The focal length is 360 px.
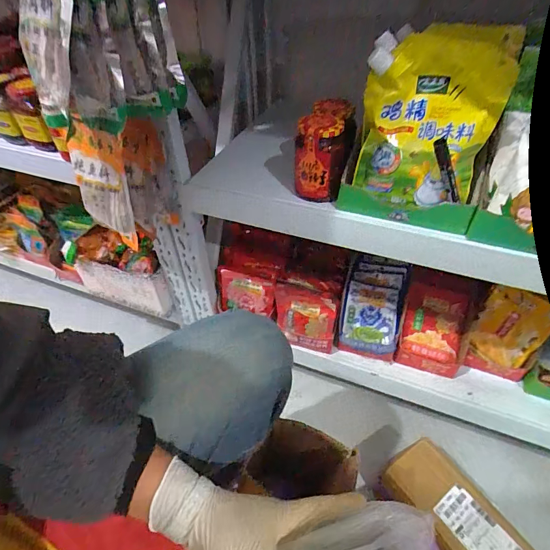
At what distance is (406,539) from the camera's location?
27.3cm

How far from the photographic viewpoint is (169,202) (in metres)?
0.60

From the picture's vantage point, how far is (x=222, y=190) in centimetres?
57.8

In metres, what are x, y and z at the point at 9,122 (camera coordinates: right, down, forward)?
(-0.472, -0.272, 0.649)

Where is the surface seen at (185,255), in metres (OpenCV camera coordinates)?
(-0.169, -0.036, 0.689)

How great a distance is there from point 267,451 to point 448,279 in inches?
19.46

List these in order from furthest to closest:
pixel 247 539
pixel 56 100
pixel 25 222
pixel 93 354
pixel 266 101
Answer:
pixel 25 222 > pixel 266 101 > pixel 56 100 > pixel 93 354 > pixel 247 539

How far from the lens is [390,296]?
30.84 inches

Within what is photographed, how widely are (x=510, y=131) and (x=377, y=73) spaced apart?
6.75 inches

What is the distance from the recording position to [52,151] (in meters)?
0.65

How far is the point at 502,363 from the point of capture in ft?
2.34

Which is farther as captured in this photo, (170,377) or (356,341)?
(356,341)

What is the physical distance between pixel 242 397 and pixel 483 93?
0.41 m

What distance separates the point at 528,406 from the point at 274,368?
1.845 ft

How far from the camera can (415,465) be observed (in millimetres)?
668

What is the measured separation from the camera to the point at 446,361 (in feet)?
2.34

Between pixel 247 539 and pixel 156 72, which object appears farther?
pixel 156 72

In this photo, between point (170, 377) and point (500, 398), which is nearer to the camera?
point (170, 377)

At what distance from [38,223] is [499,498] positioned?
1.22 metres

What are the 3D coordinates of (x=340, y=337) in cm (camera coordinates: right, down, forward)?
(13.1, 12.6, 73.2)

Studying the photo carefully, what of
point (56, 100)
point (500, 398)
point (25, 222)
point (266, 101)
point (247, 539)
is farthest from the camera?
point (25, 222)

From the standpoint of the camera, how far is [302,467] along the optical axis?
0.54 metres

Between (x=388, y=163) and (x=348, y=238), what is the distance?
0.12 m
